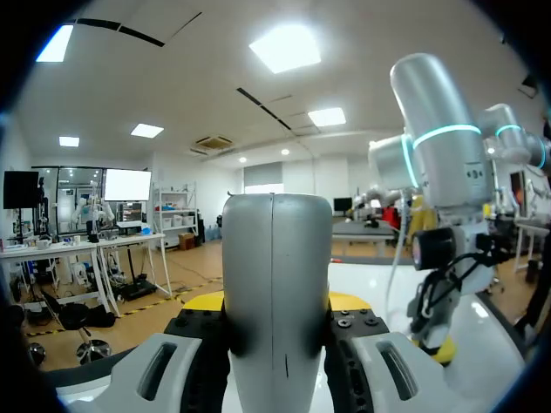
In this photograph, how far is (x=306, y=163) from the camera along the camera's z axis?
17.109 ft

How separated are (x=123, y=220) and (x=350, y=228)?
2526mm

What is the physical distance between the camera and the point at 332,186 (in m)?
4.878

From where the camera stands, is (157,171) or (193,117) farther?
(157,171)

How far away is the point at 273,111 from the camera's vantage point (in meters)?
2.876

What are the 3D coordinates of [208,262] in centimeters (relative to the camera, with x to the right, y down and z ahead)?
(-123.3, 102.5, 313.8)

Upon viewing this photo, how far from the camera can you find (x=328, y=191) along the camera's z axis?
4.935 m

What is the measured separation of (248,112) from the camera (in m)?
2.891

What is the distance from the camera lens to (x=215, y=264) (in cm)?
308.6

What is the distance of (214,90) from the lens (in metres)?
2.112

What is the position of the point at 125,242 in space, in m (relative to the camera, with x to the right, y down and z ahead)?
(-1.375, 0.313, 1.260)

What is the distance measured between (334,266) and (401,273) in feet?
0.836

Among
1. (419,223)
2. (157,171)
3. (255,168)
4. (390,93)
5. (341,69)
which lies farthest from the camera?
(255,168)

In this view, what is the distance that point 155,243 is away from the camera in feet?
13.230

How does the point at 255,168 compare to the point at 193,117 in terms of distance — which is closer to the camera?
the point at 193,117

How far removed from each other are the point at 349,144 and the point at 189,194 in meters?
4.462

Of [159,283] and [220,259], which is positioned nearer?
[159,283]

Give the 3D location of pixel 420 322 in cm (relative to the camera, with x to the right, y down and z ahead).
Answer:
(13.8, 10.9, 10.7)

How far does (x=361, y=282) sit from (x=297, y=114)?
10.424ft

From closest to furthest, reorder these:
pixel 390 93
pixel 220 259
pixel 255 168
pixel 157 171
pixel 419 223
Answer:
pixel 390 93 → pixel 419 223 → pixel 220 259 → pixel 157 171 → pixel 255 168

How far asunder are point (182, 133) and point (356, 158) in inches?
170.53

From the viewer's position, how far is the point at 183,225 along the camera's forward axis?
14.479ft

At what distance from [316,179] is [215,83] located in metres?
3.778
